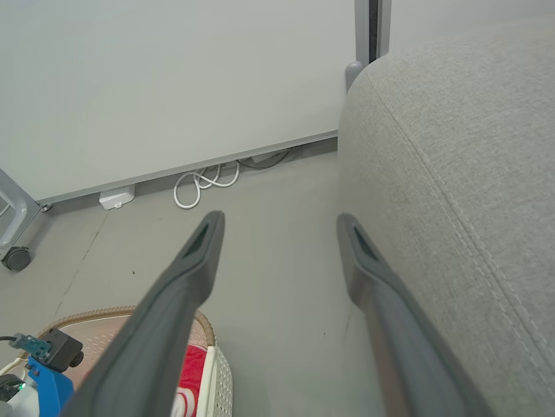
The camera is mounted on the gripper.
[request] From where this photo was taken, how far away is the wheeled metal frame leg at [14, 255]? Roughly is fine.
[reply] 28 in.
[request] From the camera's point of view, is the white wall panel at [146, 87] or the seat at [522, 174] farther away?
[reply] The white wall panel.
[request] How do the spot at [496, 227] and the spot at [358, 170] compare, which is closer to the camera?
[reply] The spot at [496, 227].
[request] Looking at this photo, what's the depth of the spot at [387, 48]? Roughly is fine.
[reply] 24 in.
[request] How far away does the spot at [63, 117] sit from the point where this was shot? Roughly is fine.
[reply] 25 in.
